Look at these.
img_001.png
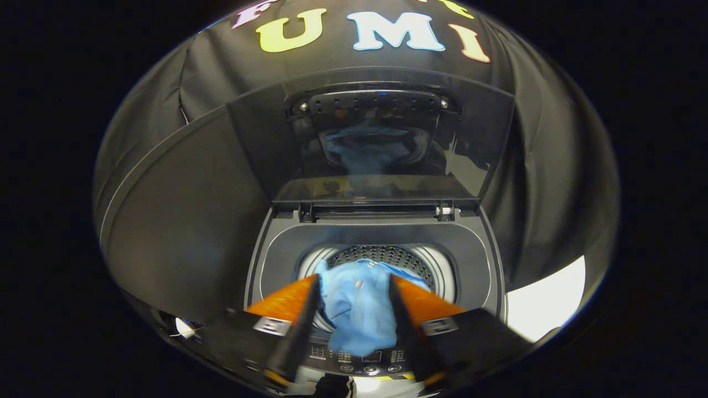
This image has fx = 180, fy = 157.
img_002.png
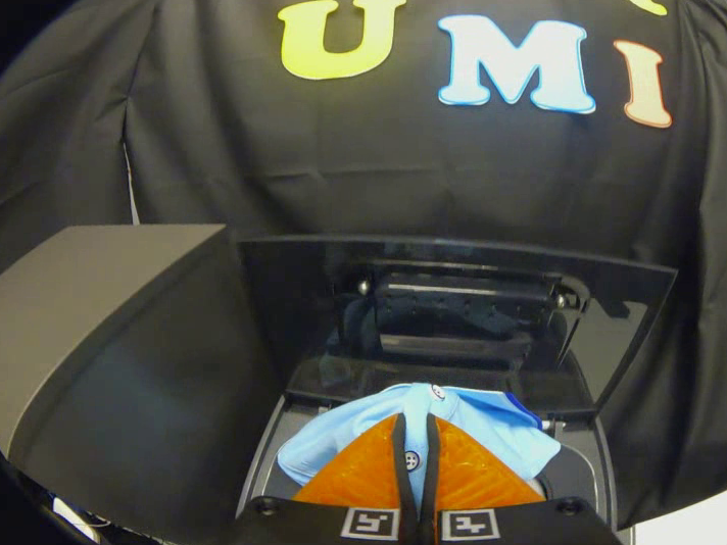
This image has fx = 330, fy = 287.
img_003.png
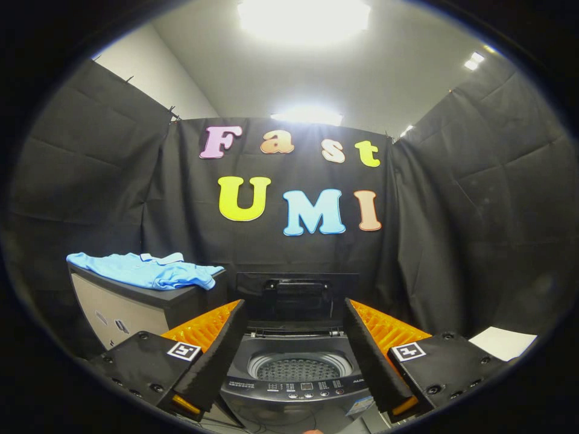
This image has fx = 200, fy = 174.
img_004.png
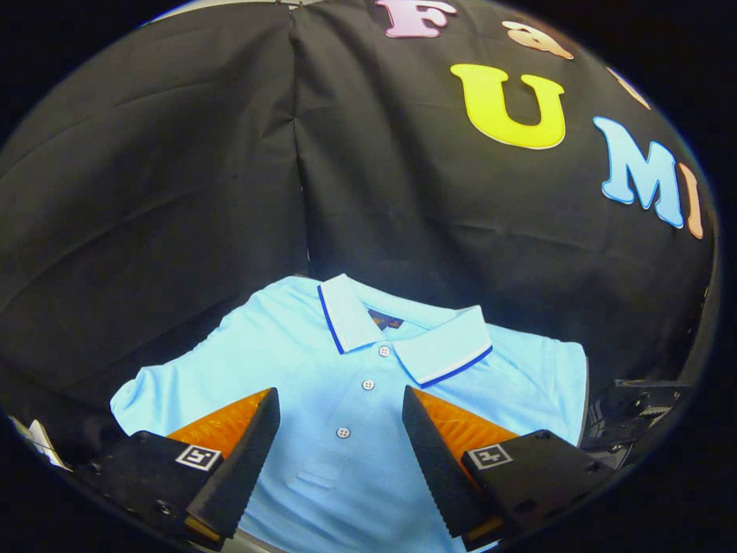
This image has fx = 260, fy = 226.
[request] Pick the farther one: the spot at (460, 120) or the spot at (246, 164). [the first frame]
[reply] The spot at (246, 164)
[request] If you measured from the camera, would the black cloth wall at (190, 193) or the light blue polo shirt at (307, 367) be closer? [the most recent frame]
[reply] The light blue polo shirt
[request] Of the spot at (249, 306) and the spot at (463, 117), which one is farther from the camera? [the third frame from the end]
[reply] The spot at (463, 117)
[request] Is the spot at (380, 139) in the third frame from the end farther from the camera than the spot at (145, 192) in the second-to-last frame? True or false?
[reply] False
